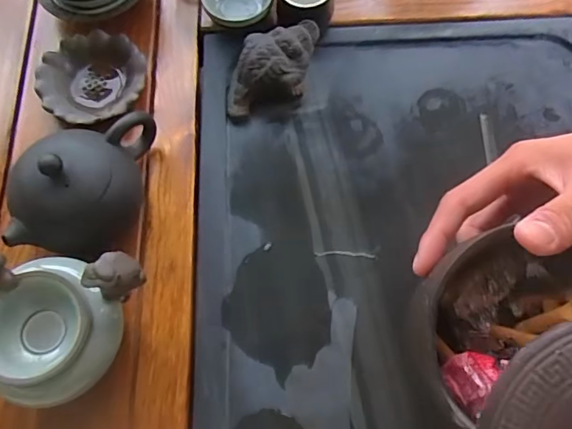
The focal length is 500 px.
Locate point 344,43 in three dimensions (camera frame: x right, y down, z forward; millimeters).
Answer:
(55, -160, 469)

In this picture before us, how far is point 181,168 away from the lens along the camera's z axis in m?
0.422

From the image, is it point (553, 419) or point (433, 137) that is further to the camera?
point (433, 137)

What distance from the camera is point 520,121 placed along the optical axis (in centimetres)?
44.3

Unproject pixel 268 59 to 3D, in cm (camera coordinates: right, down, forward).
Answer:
(-1.4, -12.9, 41.8)

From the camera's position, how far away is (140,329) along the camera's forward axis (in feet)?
1.234

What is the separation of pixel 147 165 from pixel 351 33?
0.734ft

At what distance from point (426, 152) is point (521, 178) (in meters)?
0.182

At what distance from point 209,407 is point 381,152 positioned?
0.819ft

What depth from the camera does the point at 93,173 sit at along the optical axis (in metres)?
0.355

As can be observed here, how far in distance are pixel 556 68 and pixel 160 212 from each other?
372mm

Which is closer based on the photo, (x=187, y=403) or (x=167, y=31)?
(x=187, y=403)

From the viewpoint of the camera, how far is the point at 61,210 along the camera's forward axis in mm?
347

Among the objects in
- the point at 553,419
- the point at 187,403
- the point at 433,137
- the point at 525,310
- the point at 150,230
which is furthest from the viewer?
the point at 433,137

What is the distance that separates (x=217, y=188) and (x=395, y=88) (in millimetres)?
184

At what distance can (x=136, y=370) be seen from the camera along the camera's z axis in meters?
0.366

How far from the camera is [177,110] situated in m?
0.440

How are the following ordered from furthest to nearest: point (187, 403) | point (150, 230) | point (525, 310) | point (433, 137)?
point (433, 137) > point (150, 230) > point (187, 403) > point (525, 310)

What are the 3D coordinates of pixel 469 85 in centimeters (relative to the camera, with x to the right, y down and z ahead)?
(16.6, -11.6, 45.4)

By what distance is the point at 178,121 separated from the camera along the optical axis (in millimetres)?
436

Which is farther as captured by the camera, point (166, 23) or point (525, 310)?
point (166, 23)

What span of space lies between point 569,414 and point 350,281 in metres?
0.232

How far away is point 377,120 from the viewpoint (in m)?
0.449
